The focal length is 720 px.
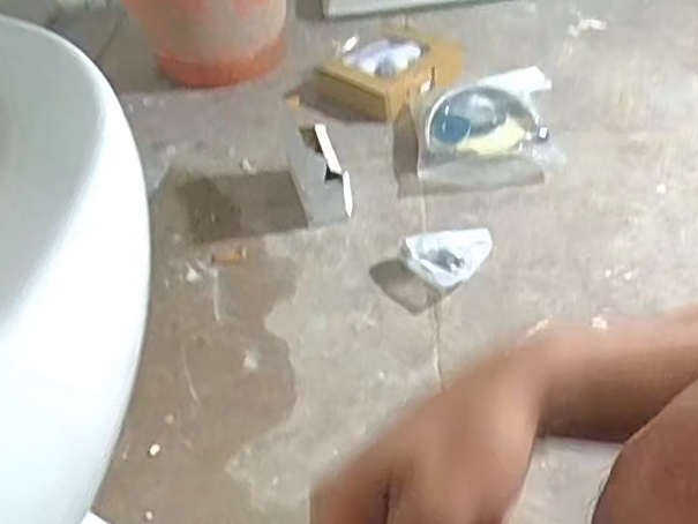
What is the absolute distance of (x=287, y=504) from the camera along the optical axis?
0.560 m

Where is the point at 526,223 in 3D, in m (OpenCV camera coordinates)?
(0.187, -0.041, 0.754)

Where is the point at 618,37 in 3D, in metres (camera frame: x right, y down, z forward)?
(0.383, -0.319, 1.013)

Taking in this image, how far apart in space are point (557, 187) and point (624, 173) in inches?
3.16

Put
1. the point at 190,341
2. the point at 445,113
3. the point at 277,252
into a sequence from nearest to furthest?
the point at 190,341 < the point at 277,252 < the point at 445,113

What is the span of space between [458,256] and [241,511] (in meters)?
0.315

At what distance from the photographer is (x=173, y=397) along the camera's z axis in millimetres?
650

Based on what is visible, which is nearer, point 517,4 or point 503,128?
point 503,128

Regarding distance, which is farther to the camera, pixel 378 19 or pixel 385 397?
pixel 378 19

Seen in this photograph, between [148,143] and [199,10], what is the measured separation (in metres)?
0.183

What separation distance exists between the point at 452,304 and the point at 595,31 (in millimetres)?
578

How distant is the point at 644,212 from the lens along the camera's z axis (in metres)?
0.752

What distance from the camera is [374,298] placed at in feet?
2.330

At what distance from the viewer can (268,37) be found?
103.2 centimetres

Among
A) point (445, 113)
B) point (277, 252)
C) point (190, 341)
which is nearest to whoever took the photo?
point (190, 341)

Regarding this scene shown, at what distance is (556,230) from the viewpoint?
743 mm

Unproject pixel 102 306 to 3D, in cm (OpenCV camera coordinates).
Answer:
(-10.9, 2.0, 31.9)

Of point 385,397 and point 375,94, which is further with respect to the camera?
point 375,94

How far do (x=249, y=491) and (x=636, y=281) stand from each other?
15.97 inches

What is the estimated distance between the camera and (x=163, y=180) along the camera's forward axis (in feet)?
2.883

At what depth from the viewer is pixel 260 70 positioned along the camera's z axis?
1.056m

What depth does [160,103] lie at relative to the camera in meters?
1.038

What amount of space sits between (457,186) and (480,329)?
0.680 feet
